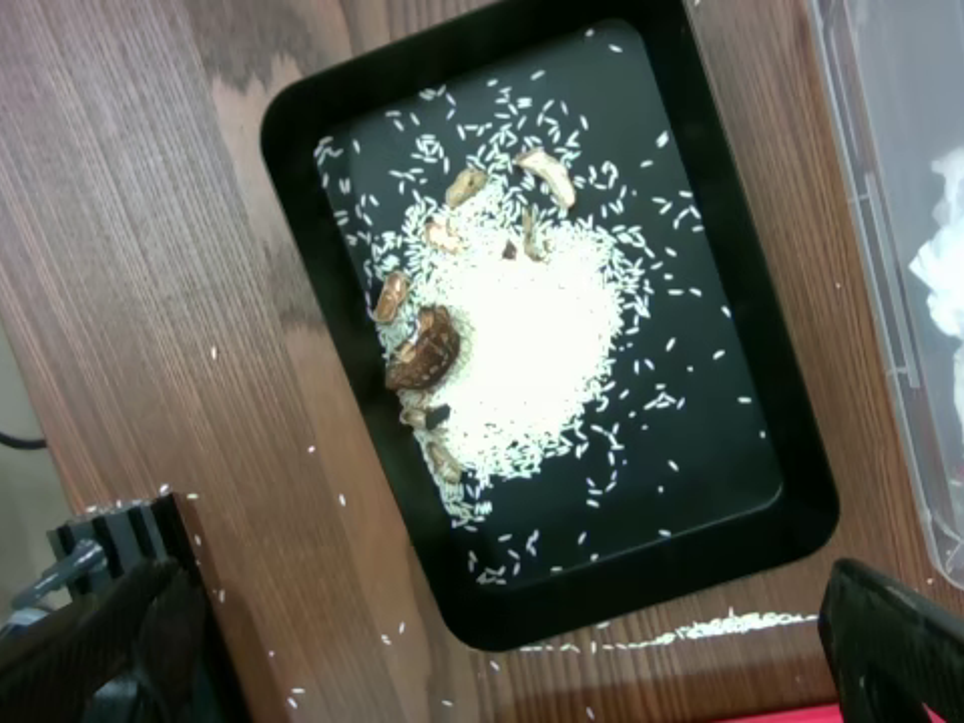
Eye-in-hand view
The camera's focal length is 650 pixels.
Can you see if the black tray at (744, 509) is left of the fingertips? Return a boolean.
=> False
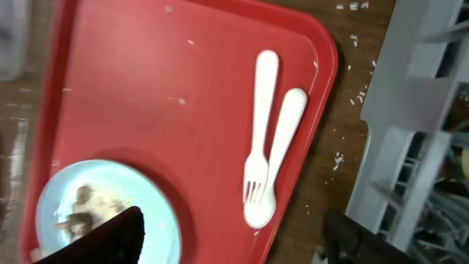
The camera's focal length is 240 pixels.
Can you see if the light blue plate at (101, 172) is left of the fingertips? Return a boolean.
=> True
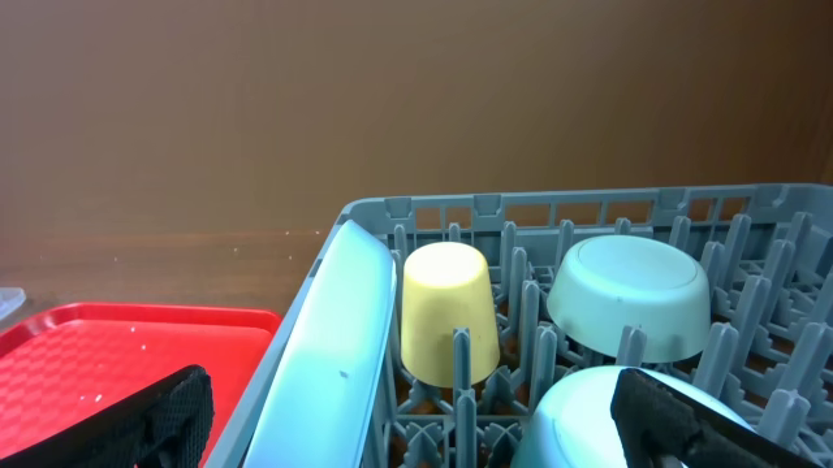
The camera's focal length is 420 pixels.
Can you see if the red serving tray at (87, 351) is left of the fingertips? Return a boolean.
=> True
